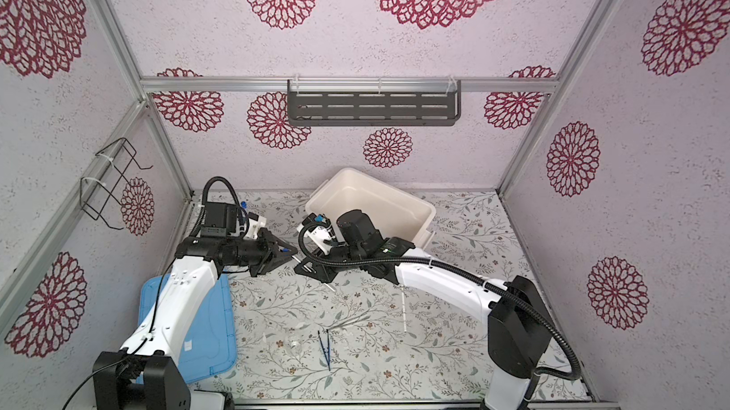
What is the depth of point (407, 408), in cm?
78.7
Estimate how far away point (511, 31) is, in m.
0.860
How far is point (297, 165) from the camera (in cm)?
119.7
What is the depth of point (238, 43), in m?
0.875
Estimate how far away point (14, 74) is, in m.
0.589
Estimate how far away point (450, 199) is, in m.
1.220
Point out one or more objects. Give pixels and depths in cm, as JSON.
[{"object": "clear petri dish", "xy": [294, 345], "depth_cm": 87.8}, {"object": "blue tweezers", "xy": [326, 349], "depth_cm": 86.8}]
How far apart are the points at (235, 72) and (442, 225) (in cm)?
81.4
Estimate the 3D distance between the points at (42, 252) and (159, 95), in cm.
56.9
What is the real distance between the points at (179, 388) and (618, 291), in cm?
95.2
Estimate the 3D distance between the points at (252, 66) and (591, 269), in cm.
106.3
